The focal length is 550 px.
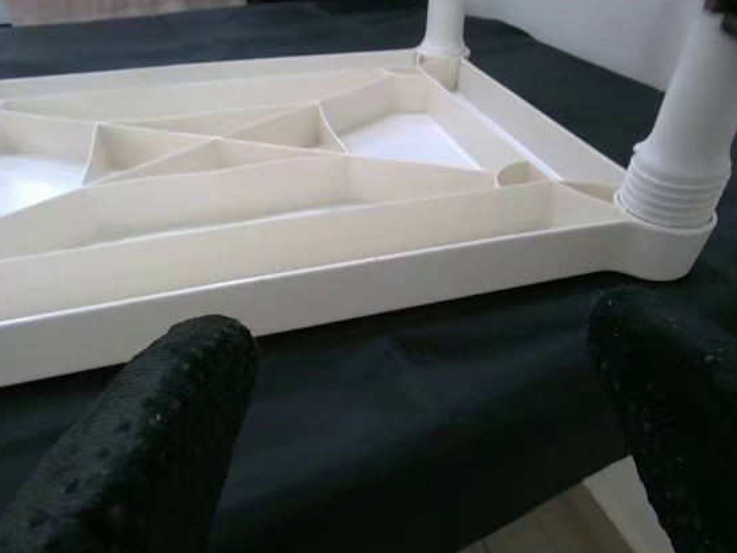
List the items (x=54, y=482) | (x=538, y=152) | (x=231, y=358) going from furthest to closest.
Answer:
(x=538, y=152) > (x=231, y=358) > (x=54, y=482)

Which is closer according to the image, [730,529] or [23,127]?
[730,529]

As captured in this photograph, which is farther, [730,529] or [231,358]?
[231,358]

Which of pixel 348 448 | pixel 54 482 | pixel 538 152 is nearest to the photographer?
pixel 54 482

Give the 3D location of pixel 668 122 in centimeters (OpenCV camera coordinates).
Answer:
(13.8, -7.1, 24.1)

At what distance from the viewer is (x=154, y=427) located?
6.4cm

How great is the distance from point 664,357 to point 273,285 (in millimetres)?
157

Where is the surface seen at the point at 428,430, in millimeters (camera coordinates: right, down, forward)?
(23, 58, 202)

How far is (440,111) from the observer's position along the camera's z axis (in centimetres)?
43.7

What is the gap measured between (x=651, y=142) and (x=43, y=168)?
0.371 metres

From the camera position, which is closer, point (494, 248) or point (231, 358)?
point (231, 358)

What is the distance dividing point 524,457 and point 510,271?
83 millimetres

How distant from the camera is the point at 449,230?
27.1 centimetres

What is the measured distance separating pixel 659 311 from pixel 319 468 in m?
0.139

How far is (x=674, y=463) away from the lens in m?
0.074

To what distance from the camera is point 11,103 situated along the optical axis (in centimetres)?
38.6

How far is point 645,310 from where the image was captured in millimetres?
84

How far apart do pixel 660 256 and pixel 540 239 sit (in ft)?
0.215

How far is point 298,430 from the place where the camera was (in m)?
0.200

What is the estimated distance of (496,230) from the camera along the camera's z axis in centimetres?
28.0

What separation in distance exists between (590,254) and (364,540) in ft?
0.541

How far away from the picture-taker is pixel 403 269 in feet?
0.754

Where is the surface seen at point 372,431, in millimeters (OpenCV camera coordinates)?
(2, 58, 200)
